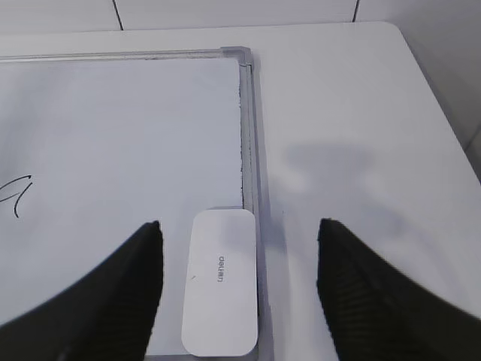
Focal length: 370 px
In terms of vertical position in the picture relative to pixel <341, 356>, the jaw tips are further up.
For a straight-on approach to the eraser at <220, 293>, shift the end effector 13 mm left and 151 mm down.
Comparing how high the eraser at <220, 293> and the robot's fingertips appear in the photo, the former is lower.
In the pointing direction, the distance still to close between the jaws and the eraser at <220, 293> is 138 mm.
